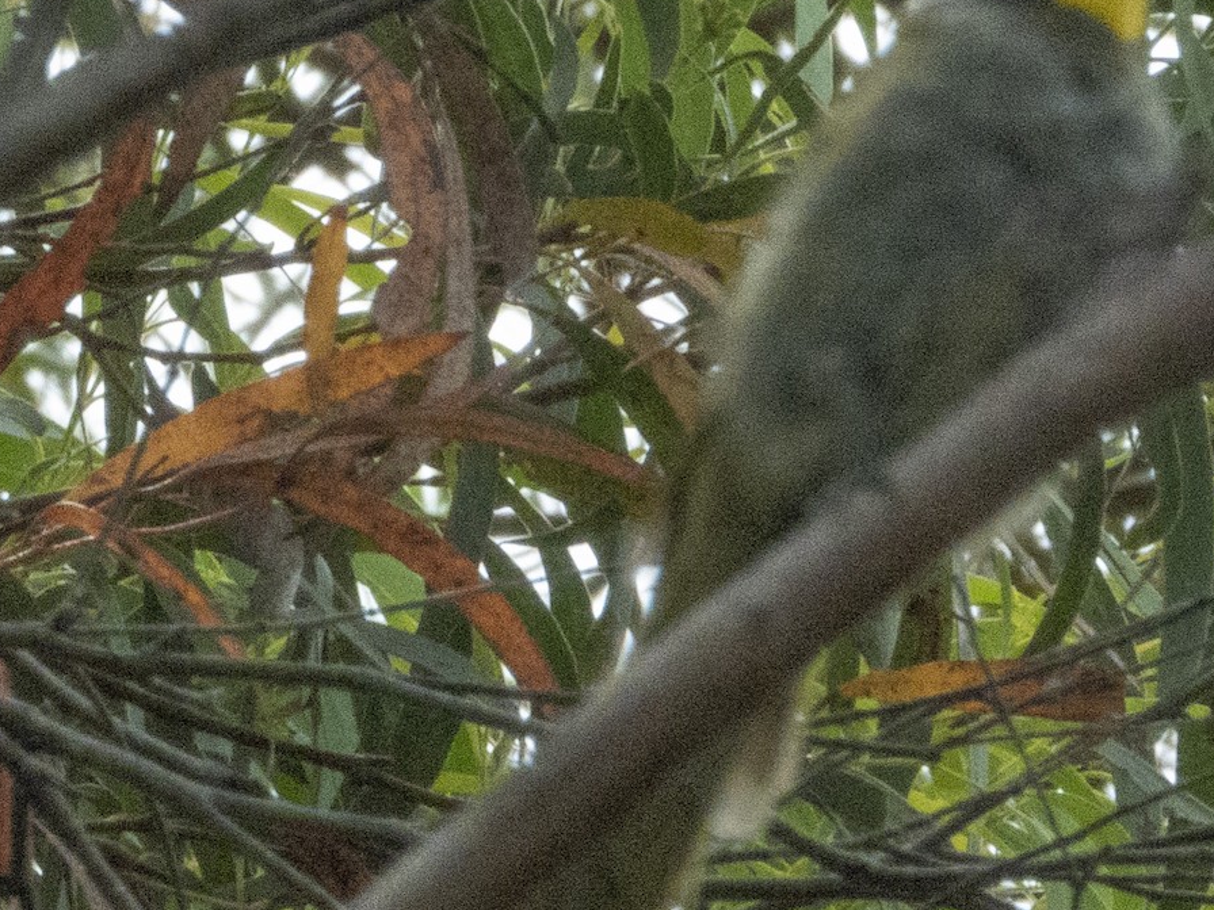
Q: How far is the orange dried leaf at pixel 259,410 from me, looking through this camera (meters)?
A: 0.575 meters
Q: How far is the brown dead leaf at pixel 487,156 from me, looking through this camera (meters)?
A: 0.613 meters
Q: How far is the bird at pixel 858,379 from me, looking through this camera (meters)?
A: 0.566 meters
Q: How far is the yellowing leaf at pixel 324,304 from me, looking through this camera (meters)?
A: 0.570 meters
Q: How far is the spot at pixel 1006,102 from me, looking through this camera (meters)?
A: 0.574 meters
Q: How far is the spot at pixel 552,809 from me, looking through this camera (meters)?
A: 0.414 meters
